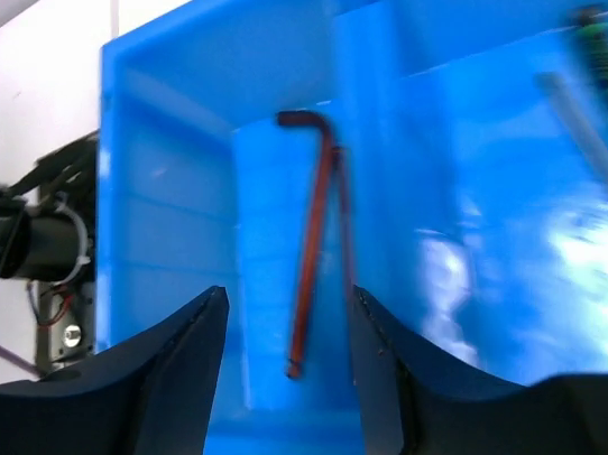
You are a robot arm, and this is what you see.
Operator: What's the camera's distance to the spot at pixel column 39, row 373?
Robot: 40.8 cm
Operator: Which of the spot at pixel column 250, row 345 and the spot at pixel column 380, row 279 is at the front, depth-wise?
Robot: the spot at pixel column 380, row 279
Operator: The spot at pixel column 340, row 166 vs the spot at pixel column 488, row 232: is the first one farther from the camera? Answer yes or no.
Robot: yes
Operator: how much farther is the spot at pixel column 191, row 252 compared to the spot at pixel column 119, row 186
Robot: 3.8 cm
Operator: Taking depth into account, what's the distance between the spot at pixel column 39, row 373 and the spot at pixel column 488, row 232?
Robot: 41.3 cm
